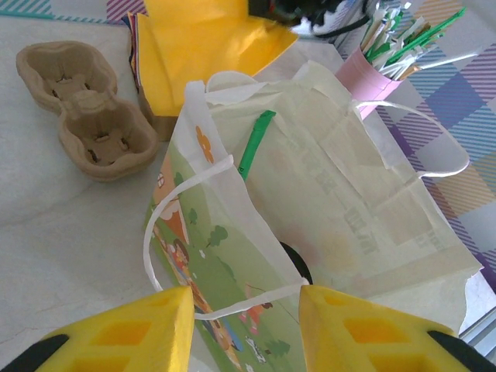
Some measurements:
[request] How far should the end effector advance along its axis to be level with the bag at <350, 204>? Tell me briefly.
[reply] About 17.8 centimeters along the axis.
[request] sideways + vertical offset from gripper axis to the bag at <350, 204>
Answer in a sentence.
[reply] Move the gripper 9.9 centimeters right and 6.7 centimeters down.
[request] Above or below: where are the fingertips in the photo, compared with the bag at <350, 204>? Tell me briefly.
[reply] In the photo, the fingertips are below the bag at <350, 204>.
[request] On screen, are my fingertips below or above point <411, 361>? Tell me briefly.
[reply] In the frame, the fingertips are above point <411, 361>.
